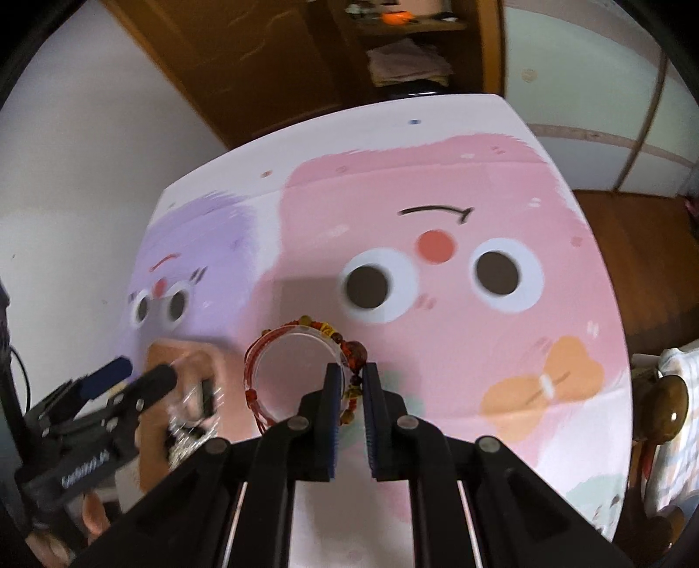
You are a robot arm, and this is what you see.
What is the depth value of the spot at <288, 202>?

Looks like 11.6 inches.

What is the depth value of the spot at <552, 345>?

Looks like 6.5 inches.

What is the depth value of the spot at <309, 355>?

Looks like 5.1 inches.

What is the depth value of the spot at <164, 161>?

Looks like 34.1 inches.

